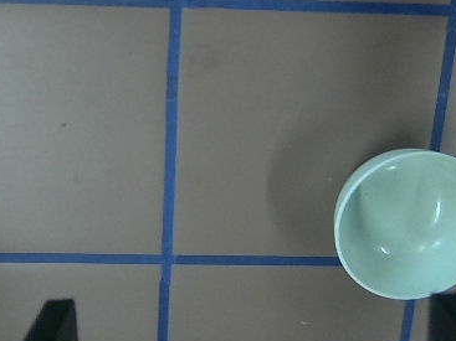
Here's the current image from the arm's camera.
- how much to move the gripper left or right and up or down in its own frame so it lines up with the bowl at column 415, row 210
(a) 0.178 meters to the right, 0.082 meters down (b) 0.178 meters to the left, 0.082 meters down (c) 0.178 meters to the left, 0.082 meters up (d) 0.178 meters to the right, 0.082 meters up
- a
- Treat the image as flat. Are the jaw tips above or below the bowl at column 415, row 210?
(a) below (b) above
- a
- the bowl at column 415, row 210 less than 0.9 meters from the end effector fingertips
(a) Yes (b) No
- a
